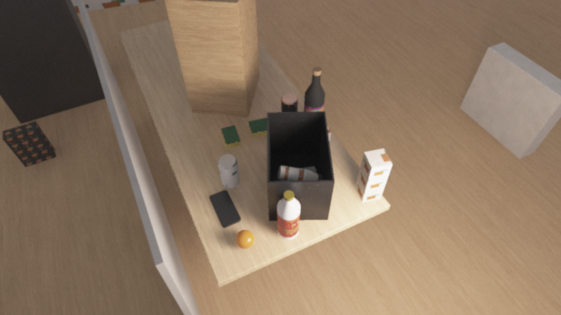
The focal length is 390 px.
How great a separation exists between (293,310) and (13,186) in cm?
178.0

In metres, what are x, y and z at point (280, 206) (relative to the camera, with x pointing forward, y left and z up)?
(1.162, 0.000, -0.147)

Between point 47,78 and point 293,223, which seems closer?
point 293,223

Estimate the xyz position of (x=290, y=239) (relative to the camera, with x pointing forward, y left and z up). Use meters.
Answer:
(1.270, -0.034, -0.267)

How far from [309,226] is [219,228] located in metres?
0.301

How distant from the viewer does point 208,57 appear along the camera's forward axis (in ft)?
4.666

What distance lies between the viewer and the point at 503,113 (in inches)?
92.92

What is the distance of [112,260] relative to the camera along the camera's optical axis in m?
1.960

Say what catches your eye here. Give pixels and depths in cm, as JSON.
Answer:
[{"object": "bottle", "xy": [288, 216], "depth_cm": 116.0}, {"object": "box", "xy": [373, 175], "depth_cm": 124.3}, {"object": "sponge", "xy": [258, 127], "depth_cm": 155.7}, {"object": "phone", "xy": [225, 208], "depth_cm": 133.9}]

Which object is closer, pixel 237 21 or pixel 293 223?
pixel 293 223

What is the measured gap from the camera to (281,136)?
1429mm

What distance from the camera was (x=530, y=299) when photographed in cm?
183.8

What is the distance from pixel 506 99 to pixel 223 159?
6.033 ft

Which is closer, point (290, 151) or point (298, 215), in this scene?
point (298, 215)

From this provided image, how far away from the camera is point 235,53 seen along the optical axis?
1391mm

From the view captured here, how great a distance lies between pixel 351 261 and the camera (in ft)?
6.419

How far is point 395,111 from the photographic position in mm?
2643

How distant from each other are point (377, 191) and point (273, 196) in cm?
37.2
